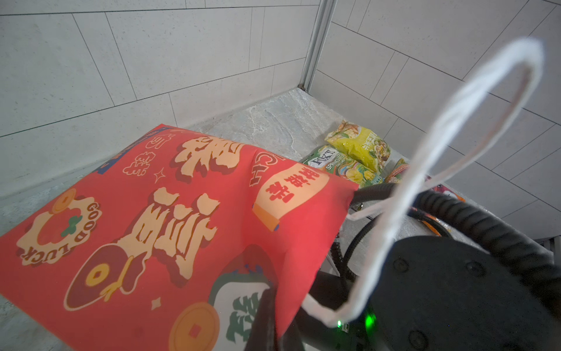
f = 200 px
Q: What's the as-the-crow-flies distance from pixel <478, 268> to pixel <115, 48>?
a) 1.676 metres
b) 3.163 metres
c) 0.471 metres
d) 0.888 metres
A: c)
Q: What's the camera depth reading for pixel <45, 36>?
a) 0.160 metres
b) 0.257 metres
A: b)
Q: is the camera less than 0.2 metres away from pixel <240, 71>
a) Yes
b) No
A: b)
